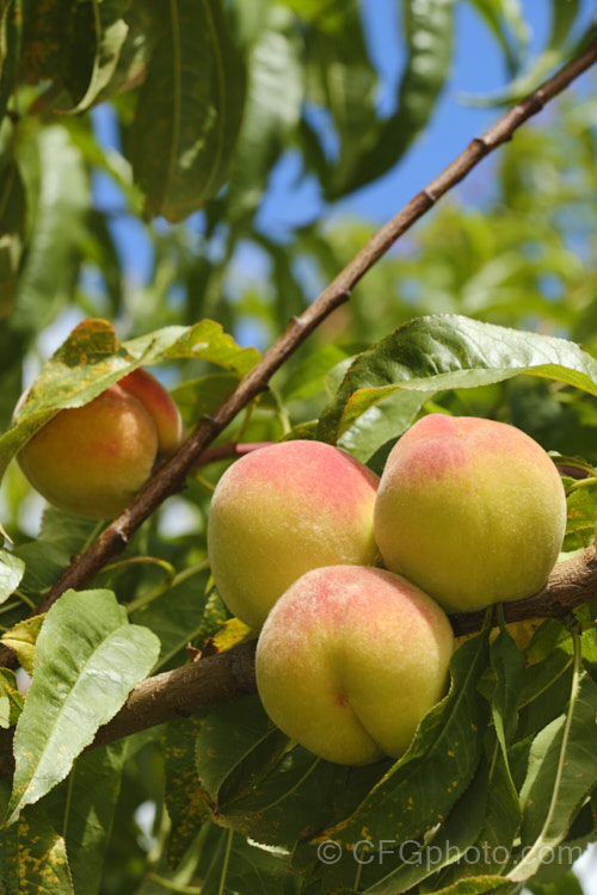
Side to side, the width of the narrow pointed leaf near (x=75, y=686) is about 0.033m.
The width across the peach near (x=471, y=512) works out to 0.068m.
